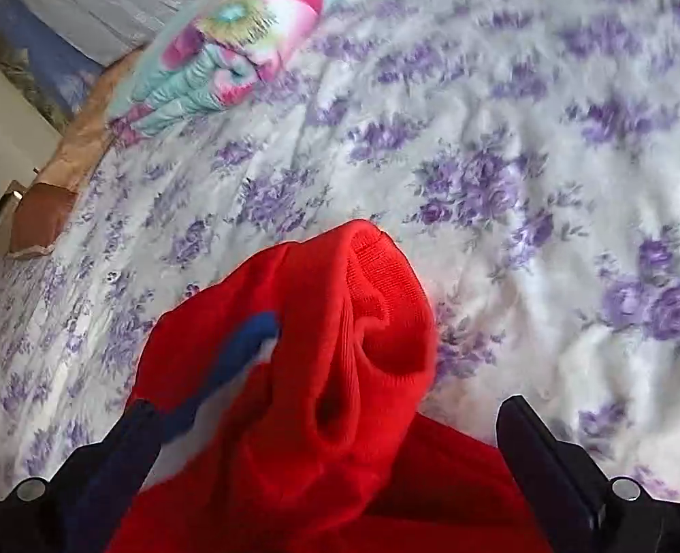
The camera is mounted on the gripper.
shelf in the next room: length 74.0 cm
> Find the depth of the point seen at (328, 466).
about 0.120 m
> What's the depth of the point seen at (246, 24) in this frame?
about 0.389 m
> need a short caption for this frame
Red garment on floral sheet
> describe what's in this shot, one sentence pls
A red garment with a blue and white stripe lies bunched up between two dark gripper fingers on a floral sheet, with a colorful bundle of fabric further back.
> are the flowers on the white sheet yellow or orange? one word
Purple
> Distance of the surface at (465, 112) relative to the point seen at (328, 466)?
about 0.223 m
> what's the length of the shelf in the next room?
The shelf is 74.0 cm long.
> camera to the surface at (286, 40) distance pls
about 0.418 m
